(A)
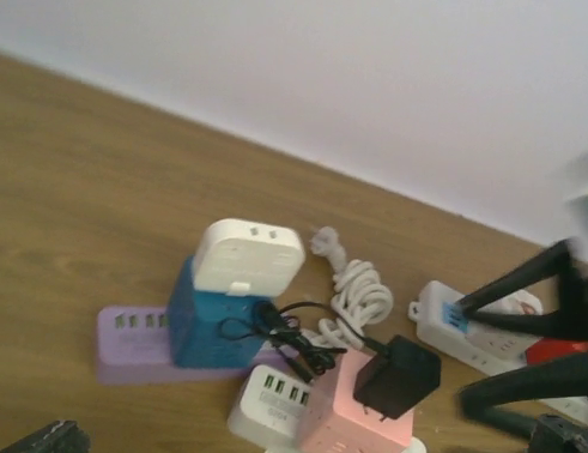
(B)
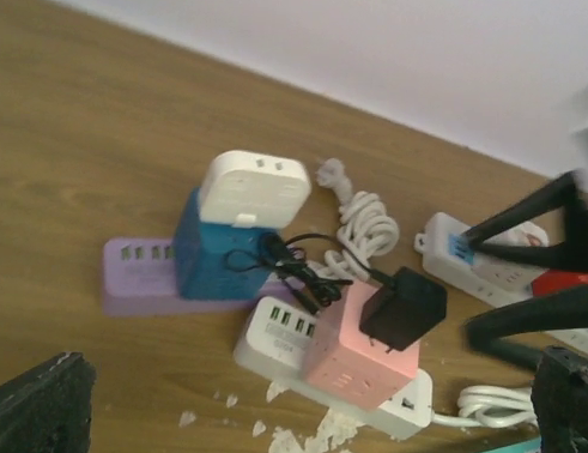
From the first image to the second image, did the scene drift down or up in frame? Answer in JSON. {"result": "up"}
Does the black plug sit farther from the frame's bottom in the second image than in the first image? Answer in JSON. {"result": "yes"}
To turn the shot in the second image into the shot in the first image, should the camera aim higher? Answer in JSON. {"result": "yes"}
